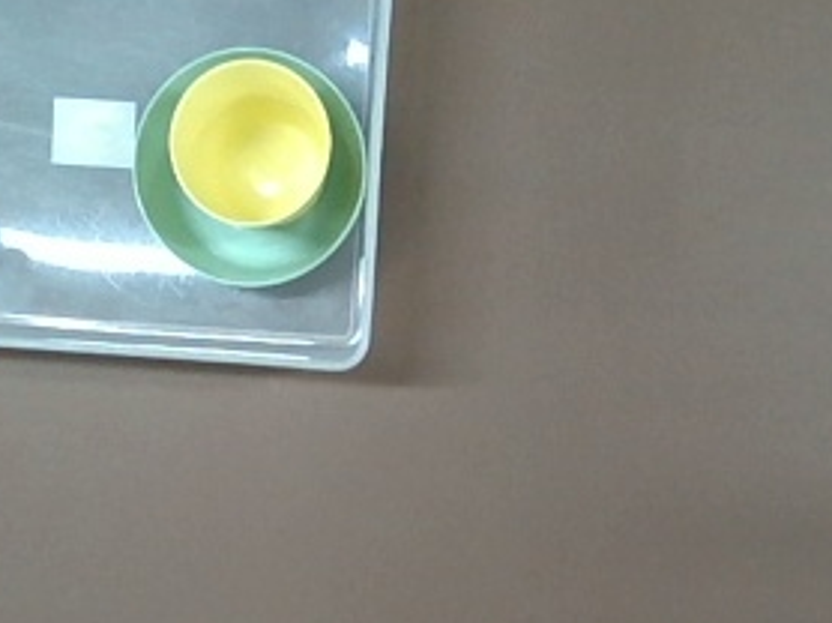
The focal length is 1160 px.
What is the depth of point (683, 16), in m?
0.620
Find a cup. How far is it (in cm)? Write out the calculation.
Position in the image: (249, 139)
Opposite edges: (249, 55), (249, 226)
Apparent span = 226 - 55 = 171 px
Actual span ≈ 7.8 cm
Distance from the camera = focal length × actual span / apparent span = 1160 × 7.8 / 171 = 52.9 cm
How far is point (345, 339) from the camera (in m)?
0.632
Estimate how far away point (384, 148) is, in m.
0.625
